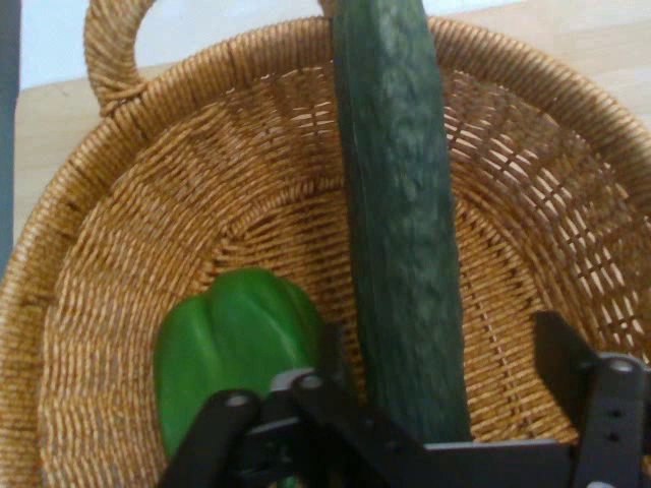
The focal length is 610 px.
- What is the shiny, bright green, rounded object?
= A green bell pepper.
- Does the basket at [153, 204] sit beyond the 14 cm mark from the camera? Write 1 for yes and 0 for no.
= 1
- Of the two, the green pepper at [233, 337] and the cucumber at [397, 204], which is closest to the camera?
= cucumber
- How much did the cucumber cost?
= Can't tell from the photo.
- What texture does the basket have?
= A woven wicker texture.
- Between the spot at pixel [77, 450] and the spot at pixel [32, 453], how far is it, in cm? Digits only.
= 1.8
- Need the closer of the spot at pixel [416, 179] and the spot at pixel [177, 279] to the camera.
= spot at pixel [416, 179]
